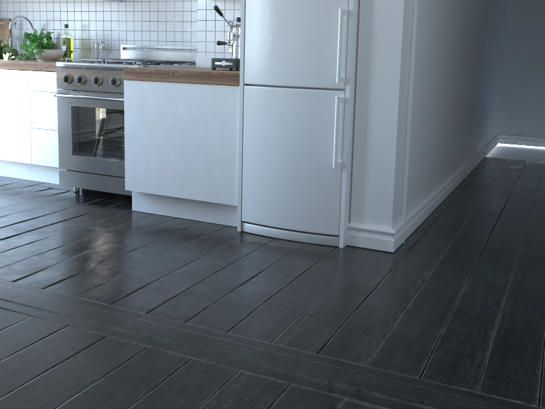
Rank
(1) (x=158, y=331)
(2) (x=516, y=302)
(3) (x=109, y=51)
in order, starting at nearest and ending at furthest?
1. (1) (x=158, y=331)
2. (2) (x=516, y=302)
3. (3) (x=109, y=51)

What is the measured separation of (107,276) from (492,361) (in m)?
1.62

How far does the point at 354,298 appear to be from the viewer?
2554 millimetres

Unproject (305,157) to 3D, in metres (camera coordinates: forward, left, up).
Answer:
(3.16, -0.17, 0.24)

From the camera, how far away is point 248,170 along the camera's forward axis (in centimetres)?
335

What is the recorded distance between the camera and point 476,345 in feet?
7.06

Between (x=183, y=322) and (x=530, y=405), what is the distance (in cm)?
119

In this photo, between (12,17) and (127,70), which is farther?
(12,17)

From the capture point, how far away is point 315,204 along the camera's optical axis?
3.20 metres

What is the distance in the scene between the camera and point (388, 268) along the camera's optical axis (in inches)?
115

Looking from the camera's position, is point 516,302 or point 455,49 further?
point 455,49

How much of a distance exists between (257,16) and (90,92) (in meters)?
1.40

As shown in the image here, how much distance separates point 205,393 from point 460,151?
3608mm

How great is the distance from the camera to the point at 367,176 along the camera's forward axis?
10.3 feet

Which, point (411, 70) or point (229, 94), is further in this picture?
point (229, 94)

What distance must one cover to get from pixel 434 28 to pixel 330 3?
90 cm

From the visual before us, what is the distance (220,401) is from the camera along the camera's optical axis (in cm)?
181

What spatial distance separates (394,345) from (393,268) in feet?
2.61

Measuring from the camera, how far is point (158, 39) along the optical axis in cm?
444

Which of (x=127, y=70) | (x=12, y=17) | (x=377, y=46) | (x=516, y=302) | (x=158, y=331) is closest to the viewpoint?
(x=158, y=331)

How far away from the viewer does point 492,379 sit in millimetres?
1940

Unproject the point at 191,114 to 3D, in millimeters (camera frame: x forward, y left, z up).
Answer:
(3451, 455, 510)

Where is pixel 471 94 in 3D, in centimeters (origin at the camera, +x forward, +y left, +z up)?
(511, -170, 93)
